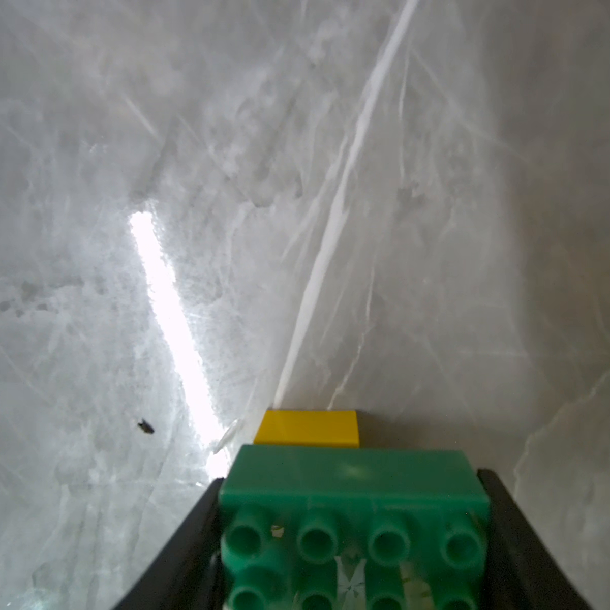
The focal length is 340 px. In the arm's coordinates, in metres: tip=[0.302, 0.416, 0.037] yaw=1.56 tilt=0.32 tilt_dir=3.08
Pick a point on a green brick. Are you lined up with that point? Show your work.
Green brick: pixel (355, 492)
Going straight down, the gripper lands at: (332, 499)
Error right in the image ≈ 0.005 m
Error up in the image ≈ 0.013 m
Image right, in the arm's axes = (cos(yaw), sin(yaw)) = (cos(1.56), sin(1.56)) = (0.011, 1.000)
Image up, in the arm's axes = (-sin(yaw), cos(yaw)) = (-1.000, 0.011)
Move = error right * image right + error up * image up = 0.005 * (0.011, 1.000) + 0.013 * (-1.000, 0.011) = (-0.013, 0.005) m
Target = tip + move = (0.302, 0.416) + (-0.013, 0.005) = (0.289, 0.421) m
Distance to move = sqrt((-0.013)^2 + 0.005^2) = 0.014 m
Lined up (within 0.02 m)? 0.014 < 0.02, so yes
